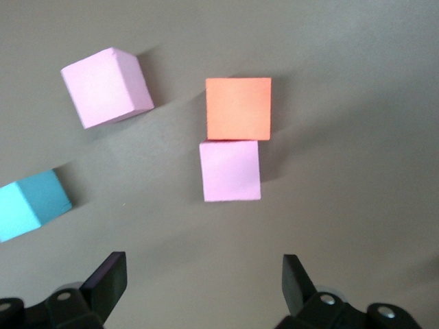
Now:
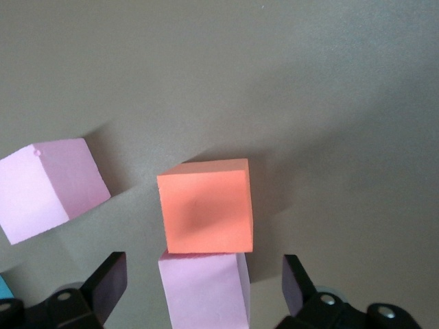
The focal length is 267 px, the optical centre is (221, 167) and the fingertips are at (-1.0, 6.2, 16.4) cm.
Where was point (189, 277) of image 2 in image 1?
[222, 157]
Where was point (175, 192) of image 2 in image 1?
[218, 92]
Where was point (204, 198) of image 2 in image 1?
[239, 98]
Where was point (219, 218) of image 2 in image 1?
[248, 114]
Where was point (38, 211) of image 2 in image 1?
[110, 101]
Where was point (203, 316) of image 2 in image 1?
[228, 187]
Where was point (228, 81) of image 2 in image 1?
[257, 21]
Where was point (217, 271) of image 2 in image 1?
[242, 153]
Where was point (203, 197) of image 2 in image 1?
[238, 97]
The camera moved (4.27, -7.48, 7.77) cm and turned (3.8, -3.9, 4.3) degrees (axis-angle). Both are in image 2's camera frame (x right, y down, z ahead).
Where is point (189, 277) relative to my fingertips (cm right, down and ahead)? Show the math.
In image 1: (222, 157)
Lens distortion: small
Without the rotation = (222, 157) rotated by (-3.8, 3.9, -4.3) degrees = (240, 174)
Shift in y = 174 - 277 = -103 px
Pixels from centre = 174 - 167 = 7 px
Depth = (focal length * move down - pixels from centre * move ahead) / shift = (267 * (-7.48) - 7 * 7.77) / (-103) = (-1997.16 - 54.39) / (-103) = -2051.55 / (-103) = 19.9 cm
Right of the camera = (x - centre x) * depth / focal length = (189 - 221) * 19.9 / 267 = -2.4 cm
Down from the camera = (y - centre y) * depth / focal length = (277 - 167) * 19.9 / 267 = 8.2 cm
From the fingertips = (right, down, depth) - fingertips = (-2.4, 8.2, 19.9) - (-1.0, 6.2, 16.4) = (-1.4, 2.0, 3.5) cm
Between the fingers? no
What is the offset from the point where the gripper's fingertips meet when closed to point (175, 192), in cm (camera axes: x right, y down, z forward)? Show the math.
In image 1: (218, 92)
Lens distortion: small
Without the rotation = (218, 92) rotated by (-3.8, 3.9, -4.3) degrees = (231, 110)
Shift in y = 110 - 192 = -82 px
Pixels from centre = 110 - 167 = -57 px
Depth = (focal length * move down - pixels from centre * move ahead) / shift = (267 * (-7.48) - (-57) * 7.77) / (-82) = (-1997.16 - (-442.89)) / (-82) = -1554.27 / (-82) = 19.0 cm
Right of the camera = (x - centre x) * depth / focal length = (175 - 221) * 19.0 / 267 = -3.3 cm
Down from the camera = (y - centre y) * depth / focal length = (192 - 167) * 19.0 / 267 = 1.8 cm
From the fingertips = (right, down, depth) - fingertips = (-3.3, 1.8, 19.0) - (-1.0, 6.2, 16.4) = (-2.3, -4.4, 2.6) cm
Between the fingers? no
